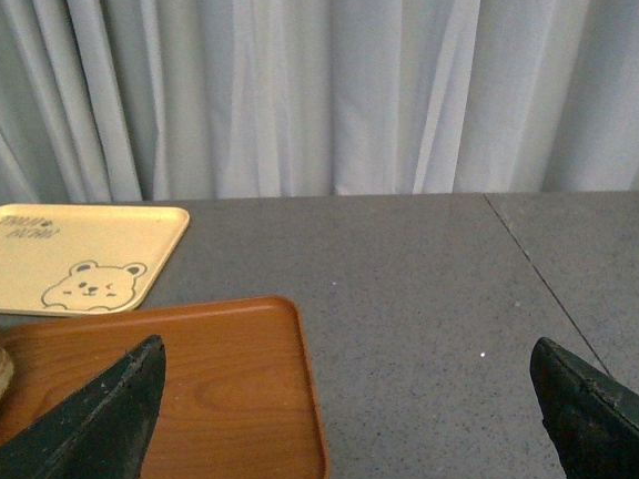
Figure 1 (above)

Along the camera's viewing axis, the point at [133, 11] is 55.1 cm out.
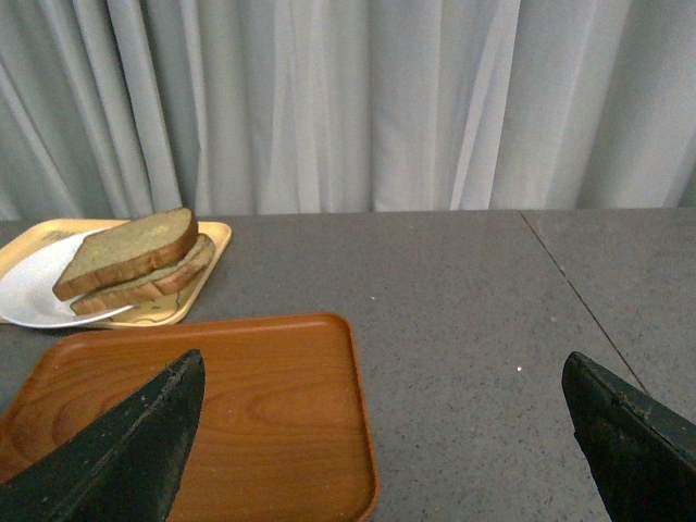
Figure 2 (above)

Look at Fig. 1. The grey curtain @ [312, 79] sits 61.9 cm from the camera.
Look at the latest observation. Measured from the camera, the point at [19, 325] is 47.8 cm away.
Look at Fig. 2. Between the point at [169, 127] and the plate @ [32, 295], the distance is 28.6 cm.
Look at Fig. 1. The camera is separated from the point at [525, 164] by 68.9 cm.
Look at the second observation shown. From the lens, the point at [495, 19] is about 50.8 cm away.
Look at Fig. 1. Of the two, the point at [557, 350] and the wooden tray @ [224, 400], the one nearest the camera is the point at [557, 350].
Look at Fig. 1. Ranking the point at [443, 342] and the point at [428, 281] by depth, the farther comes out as the point at [428, 281].
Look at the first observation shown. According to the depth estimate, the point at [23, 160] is 66.0 cm from the camera.
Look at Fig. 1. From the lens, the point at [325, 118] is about 64.7 cm away.
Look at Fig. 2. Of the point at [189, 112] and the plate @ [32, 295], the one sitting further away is the point at [189, 112].
